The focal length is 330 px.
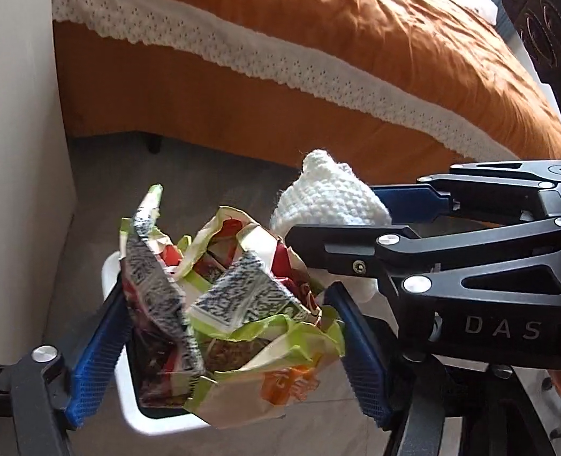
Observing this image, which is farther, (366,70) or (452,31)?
(452,31)

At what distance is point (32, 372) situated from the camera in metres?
0.05

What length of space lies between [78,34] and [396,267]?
51.3 cm

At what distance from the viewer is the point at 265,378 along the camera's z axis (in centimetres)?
7.7

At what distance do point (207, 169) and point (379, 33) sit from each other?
51.3cm

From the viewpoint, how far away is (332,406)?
2.136 ft

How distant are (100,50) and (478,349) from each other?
1.789ft

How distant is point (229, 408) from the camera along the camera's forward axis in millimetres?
78

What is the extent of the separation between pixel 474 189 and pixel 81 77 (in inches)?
22.11

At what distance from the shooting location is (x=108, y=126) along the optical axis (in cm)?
55.0

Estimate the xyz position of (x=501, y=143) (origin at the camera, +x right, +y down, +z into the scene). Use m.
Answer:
(0.505, -0.174, 0.601)

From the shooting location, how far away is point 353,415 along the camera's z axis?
661 millimetres

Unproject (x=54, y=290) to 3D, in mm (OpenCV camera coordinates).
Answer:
(-427, 128, 517)

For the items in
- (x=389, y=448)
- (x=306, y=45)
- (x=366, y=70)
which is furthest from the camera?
(x=366, y=70)

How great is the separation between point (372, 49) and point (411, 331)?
19.45 inches

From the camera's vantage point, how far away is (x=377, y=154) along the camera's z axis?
66.6 centimetres

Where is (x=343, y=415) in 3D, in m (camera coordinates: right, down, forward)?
(0.159, 0.421, 0.653)

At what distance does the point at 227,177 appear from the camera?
0.80m

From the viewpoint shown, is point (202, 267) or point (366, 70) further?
point (366, 70)

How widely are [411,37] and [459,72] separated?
0.407 ft

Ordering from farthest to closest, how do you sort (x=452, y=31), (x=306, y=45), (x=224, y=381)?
(x=452, y=31)
(x=306, y=45)
(x=224, y=381)

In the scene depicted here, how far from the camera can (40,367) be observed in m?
0.06

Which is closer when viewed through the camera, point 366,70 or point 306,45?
point 306,45
